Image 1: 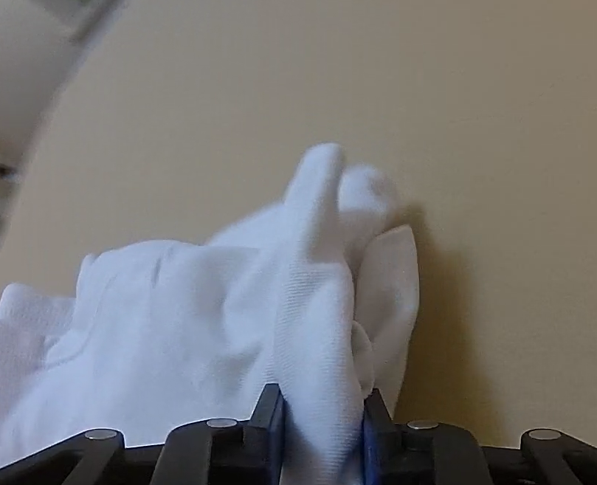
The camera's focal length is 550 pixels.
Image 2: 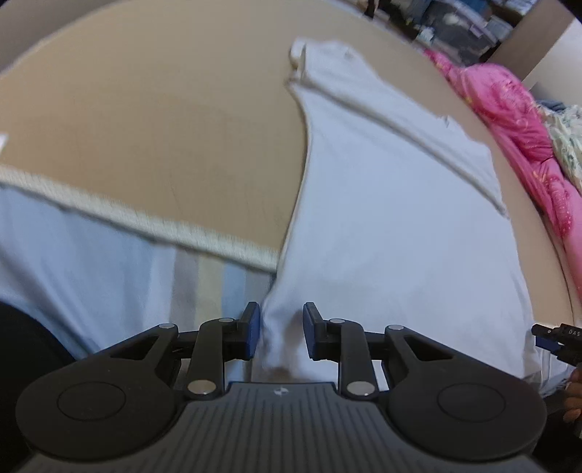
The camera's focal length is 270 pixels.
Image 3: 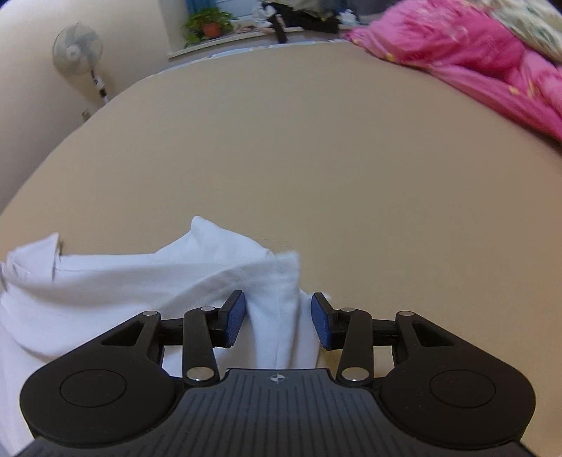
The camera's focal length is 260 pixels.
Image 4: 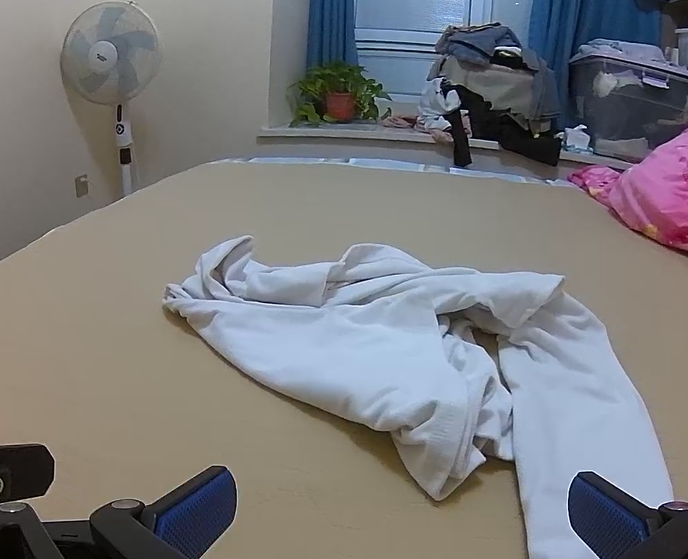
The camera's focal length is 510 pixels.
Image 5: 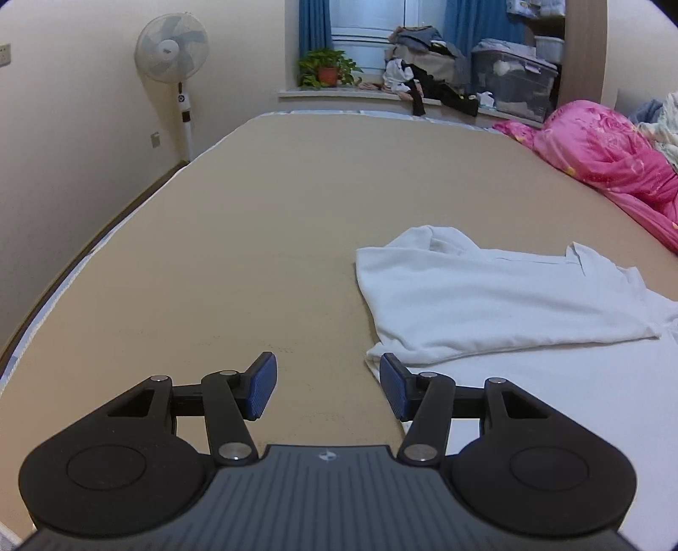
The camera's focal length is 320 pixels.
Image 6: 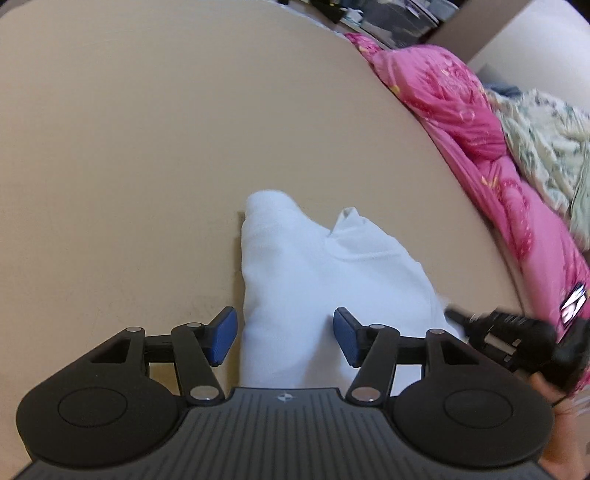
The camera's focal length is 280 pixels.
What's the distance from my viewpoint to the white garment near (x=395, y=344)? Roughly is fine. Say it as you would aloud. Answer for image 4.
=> forty-five centimetres
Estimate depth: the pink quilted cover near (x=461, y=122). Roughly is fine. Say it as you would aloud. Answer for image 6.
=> seventy-six centimetres
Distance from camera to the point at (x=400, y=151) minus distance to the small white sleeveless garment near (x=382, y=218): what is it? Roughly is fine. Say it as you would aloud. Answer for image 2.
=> eight centimetres
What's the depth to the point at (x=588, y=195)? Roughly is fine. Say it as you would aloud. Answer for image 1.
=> twenty-three centimetres
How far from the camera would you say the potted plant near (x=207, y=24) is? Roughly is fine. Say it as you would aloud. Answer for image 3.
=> one hundred fifty-nine centimetres
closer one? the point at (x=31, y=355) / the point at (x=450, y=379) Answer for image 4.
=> the point at (x=450, y=379)
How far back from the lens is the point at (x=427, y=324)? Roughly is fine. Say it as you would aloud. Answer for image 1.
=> twenty-six centimetres
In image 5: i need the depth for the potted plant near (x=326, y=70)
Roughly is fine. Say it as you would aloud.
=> one hundred eighty-six centimetres
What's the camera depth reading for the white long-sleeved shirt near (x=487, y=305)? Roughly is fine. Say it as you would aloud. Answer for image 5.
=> thirty-three centimetres
